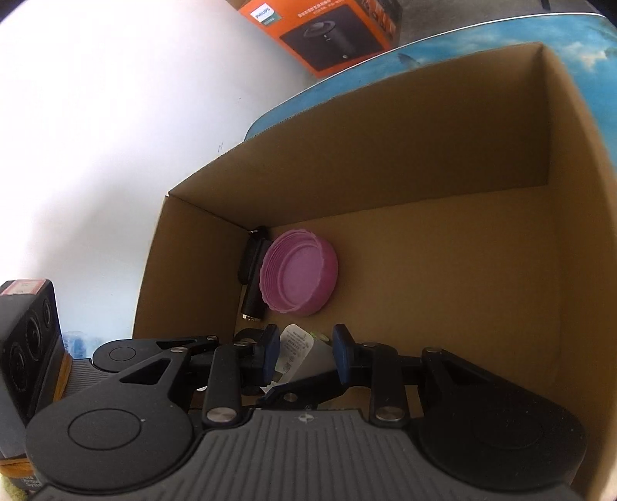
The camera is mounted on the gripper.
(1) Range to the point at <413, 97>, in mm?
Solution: 100 mm.
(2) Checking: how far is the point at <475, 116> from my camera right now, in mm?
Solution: 98 mm.
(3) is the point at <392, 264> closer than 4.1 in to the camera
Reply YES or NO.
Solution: NO.
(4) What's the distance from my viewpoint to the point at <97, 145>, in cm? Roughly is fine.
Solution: 58 cm.
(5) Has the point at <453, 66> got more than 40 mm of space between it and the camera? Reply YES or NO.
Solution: YES.
